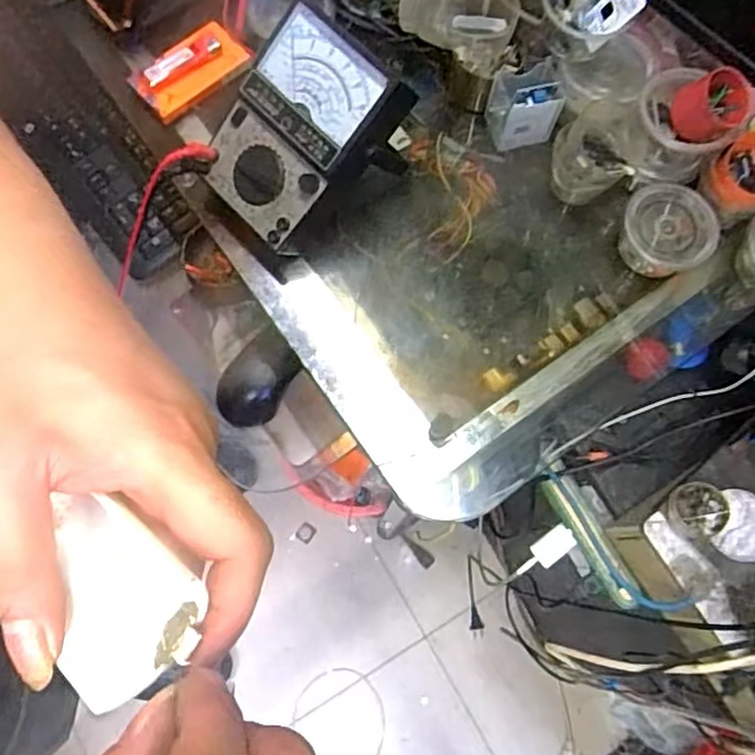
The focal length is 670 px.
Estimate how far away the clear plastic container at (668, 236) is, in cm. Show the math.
Opposite edges: (619, 232), (721, 232)
Physical span ~ 8.8 cm
Span in the image = 721 - 619 = 102 px
Distance = focal length * physical span / span in the image = 670 * 8.8 / 102 = 57.8 cm
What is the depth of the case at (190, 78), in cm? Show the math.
Opposite edges: (146, 103), (235, 38)
Physical span ~ 10.1 cm
Span in the image = sqrt((235 - 146)**2 + (103 - 38)**2) = 110 px
Distance = focal length * physical span / span in the image = 670 * 10.1 / 110 = 61.5 cm
